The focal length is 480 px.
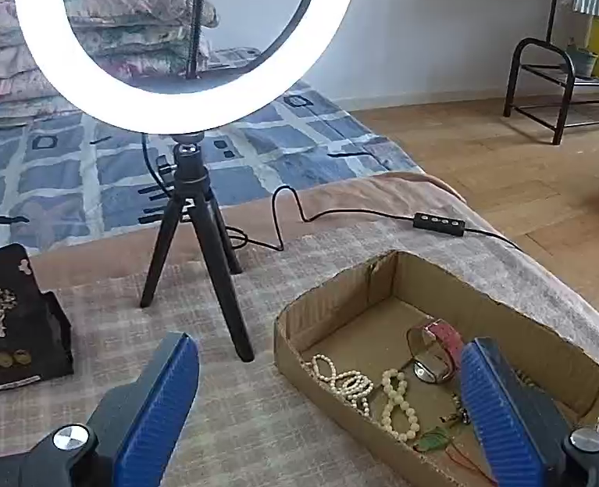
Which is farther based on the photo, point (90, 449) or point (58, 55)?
point (58, 55)

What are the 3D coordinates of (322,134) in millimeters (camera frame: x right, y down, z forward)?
(45, -213, 932)

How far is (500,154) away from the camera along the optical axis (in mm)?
1623

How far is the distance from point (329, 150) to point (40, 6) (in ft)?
2.149

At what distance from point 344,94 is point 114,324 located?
160.7cm

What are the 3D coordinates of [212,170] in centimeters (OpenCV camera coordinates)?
(-14.8, -12.2, 79.9)

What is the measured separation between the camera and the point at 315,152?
0.846m

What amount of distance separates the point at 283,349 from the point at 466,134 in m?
1.614

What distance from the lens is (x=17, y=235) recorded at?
24.24 inches

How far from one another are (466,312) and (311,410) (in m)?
0.175

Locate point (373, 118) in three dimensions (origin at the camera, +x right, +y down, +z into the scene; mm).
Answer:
(295, -499, 1868)

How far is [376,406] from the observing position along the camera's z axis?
395mm

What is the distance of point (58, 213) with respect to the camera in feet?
2.204

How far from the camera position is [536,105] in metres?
2.020

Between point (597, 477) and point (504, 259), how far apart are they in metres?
0.540

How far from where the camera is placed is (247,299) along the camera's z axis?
0.516 m

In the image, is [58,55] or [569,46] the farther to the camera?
[569,46]

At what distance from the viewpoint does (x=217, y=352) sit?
452 millimetres

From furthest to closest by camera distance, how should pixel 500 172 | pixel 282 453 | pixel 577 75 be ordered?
pixel 577 75 > pixel 500 172 > pixel 282 453

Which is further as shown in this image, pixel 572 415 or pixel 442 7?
pixel 442 7

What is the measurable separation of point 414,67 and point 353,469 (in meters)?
1.874

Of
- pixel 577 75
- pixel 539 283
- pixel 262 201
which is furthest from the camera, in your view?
pixel 577 75

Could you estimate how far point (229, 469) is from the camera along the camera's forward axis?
349 mm
